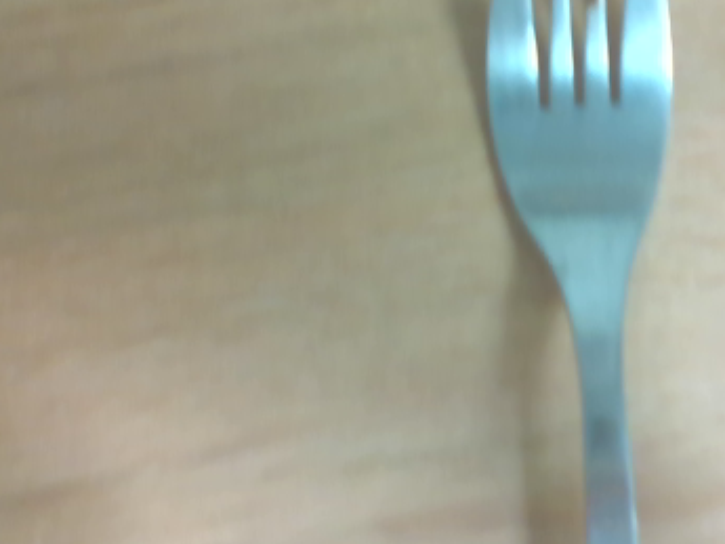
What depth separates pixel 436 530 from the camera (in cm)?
19.2

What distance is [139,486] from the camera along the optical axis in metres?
0.195

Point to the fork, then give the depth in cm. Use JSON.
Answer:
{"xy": [587, 152], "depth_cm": 19.0}

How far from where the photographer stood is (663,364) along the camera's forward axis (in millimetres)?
191

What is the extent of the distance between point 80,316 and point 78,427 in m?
0.017

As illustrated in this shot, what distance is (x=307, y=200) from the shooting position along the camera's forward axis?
19.6 centimetres

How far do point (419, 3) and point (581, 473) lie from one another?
76 mm

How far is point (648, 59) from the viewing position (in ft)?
0.624

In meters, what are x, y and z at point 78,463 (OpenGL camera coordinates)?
(-0.042, -0.029, -0.196)

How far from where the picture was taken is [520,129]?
19.2 cm

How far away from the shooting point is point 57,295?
0.646ft

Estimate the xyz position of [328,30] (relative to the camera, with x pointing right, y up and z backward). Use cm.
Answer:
(-0.5, 3.8, -19.7)

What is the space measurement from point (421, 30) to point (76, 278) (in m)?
0.065

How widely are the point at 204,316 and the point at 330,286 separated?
20 millimetres

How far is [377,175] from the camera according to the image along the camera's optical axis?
195 millimetres
